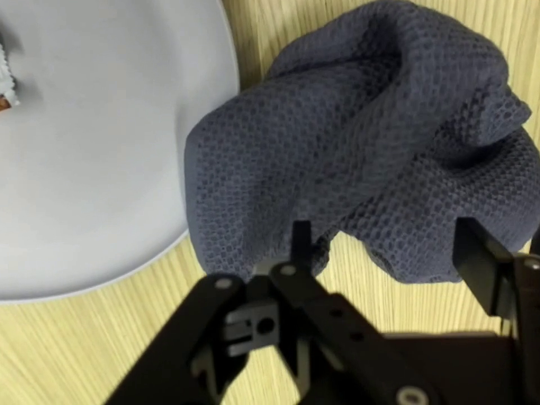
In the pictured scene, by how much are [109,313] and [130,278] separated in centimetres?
3.5

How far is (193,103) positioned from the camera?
0.781 ft

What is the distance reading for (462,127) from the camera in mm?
194

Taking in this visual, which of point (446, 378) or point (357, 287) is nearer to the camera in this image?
point (446, 378)

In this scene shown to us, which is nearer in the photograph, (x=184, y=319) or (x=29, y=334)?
(x=184, y=319)

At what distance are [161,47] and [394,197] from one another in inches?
5.69

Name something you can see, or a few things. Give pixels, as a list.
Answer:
- dark slate-grey cloth [368, 146]

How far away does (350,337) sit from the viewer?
85mm

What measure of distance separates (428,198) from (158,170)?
0.521ft

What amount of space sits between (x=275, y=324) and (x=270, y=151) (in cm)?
11.7

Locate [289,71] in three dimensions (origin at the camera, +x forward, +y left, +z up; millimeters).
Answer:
(218, -11, 70)

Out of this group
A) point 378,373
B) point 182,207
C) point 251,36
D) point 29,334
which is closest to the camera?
point 378,373

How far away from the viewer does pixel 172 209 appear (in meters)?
0.268

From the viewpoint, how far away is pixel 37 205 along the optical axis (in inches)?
10.20

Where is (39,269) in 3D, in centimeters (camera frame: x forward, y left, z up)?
(27.7, 14.5, -4.3)

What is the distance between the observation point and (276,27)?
0.227 meters

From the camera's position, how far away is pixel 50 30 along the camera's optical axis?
0.702 feet

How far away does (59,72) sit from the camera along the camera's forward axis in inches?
8.82
